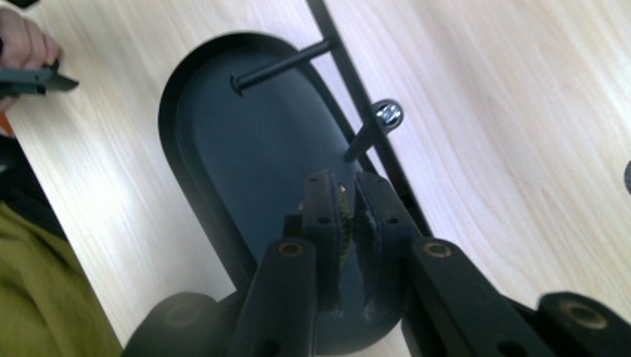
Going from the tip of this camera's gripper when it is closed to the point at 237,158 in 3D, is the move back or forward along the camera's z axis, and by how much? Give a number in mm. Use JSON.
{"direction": "forward", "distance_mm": 193}

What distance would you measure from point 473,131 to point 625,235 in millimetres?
168

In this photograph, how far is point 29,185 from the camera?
0.402 m

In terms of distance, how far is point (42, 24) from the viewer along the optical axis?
0.310m

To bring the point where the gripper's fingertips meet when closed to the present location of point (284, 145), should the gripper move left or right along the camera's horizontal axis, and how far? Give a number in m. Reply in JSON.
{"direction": "left", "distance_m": 0.036}

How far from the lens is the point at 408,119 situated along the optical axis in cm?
30.2

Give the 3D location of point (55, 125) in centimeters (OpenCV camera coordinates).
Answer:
(-25.0, -5.2, 31.0)

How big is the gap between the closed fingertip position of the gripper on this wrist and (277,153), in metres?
0.200

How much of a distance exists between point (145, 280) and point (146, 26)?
0.245m

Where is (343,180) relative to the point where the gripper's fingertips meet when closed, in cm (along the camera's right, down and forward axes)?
(1.8, -0.7, 19.0)

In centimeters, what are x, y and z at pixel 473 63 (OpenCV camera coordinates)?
(15.0, -10.9, 30.1)

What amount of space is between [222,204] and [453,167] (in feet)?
0.720

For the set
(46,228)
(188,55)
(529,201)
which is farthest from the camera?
(46,228)

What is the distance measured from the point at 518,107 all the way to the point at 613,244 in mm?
154

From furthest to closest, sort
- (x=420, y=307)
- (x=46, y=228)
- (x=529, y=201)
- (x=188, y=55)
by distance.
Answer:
(x=46, y=228), (x=529, y=201), (x=188, y=55), (x=420, y=307)

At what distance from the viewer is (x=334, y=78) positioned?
11.90 inches

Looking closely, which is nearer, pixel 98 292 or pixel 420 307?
pixel 420 307

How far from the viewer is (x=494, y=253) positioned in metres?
0.300

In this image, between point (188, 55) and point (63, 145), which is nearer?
point (188, 55)

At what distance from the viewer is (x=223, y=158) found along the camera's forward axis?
30.6 cm

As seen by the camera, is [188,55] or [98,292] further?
[98,292]

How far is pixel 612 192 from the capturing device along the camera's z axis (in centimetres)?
29.6

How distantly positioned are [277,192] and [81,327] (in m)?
0.273

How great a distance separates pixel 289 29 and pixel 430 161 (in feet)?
0.600

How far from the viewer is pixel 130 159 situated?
0.309m

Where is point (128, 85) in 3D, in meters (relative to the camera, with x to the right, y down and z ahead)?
(-0.178, -0.090, 0.309)

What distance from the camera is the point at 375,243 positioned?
78 millimetres
